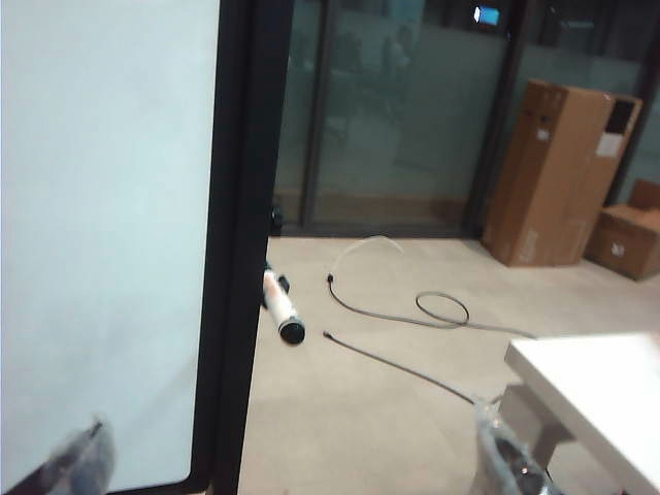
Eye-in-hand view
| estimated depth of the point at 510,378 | 175 cm |
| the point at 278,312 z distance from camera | 28 cm |
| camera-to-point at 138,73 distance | 25 cm |
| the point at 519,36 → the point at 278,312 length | 265 cm |
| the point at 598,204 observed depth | 262 cm |
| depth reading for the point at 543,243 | 265 cm |
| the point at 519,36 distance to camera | 246 cm |
